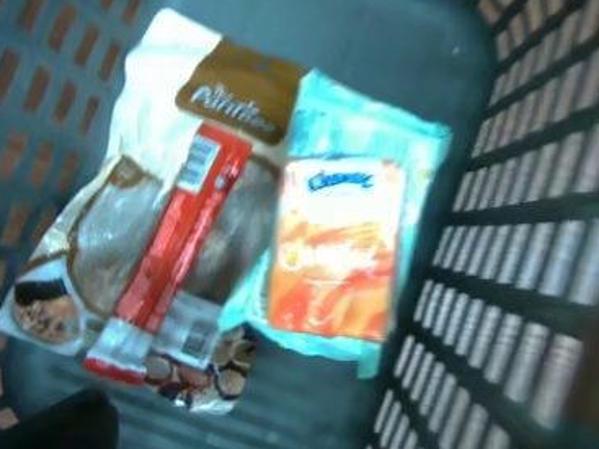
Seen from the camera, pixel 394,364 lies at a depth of 33.0 centimetres.
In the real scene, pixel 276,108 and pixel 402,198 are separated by 15.1 centimetres, point to point.
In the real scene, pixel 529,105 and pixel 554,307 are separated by 13.1 centimetres, point to point.
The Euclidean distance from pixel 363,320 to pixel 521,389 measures 7.4 centimetres.
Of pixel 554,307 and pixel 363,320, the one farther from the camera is pixel 363,320.
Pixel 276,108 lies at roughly 34.4 centimetres from the camera.
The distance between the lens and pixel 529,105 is 25.1 centimetres.
